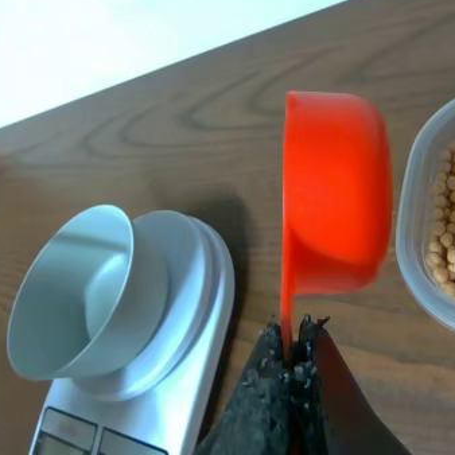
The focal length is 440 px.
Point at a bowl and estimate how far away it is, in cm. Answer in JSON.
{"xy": [89, 304], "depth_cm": 33.4}
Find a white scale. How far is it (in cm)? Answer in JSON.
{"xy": [128, 412], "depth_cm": 28.6}
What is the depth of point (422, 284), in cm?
17.4
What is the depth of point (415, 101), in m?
0.315
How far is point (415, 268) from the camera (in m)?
0.179
